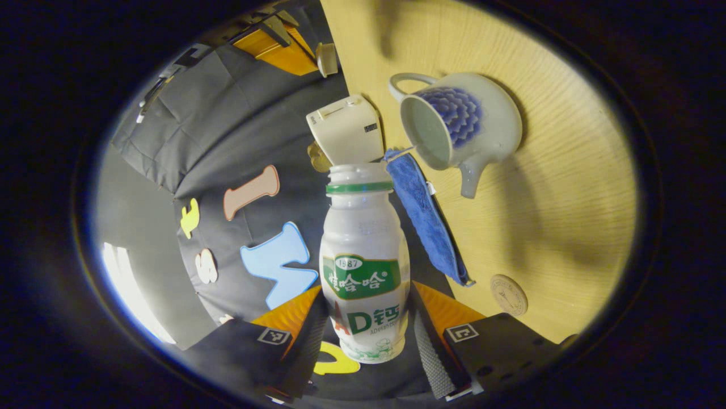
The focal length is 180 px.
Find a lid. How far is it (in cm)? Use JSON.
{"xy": [359, 178], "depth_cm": 9.7}
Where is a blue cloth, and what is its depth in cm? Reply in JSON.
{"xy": [409, 182], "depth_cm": 38.1}
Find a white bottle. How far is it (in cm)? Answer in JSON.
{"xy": [364, 247], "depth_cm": 9.4}
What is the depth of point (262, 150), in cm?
62.4
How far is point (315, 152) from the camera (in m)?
0.49
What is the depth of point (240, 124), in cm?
65.4
